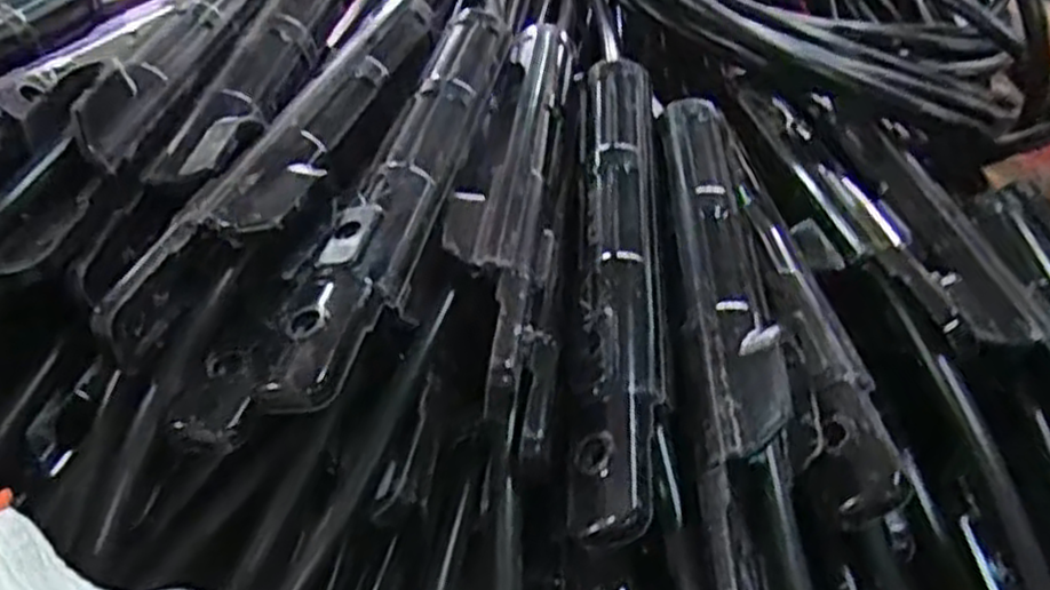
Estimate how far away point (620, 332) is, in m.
0.27
